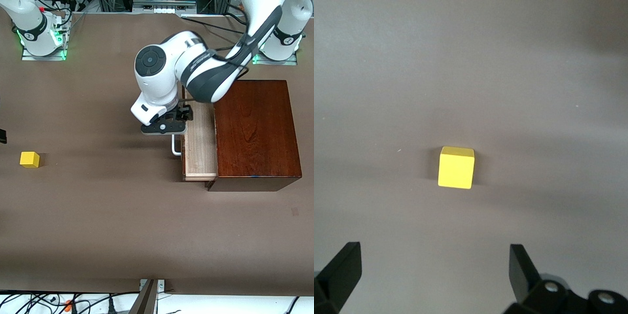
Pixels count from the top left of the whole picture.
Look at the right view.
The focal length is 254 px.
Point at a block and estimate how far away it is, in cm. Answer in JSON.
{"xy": [457, 168], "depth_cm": 36.8}
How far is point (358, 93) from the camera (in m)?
0.389
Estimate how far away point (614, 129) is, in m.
0.385
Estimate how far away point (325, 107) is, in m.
0.398
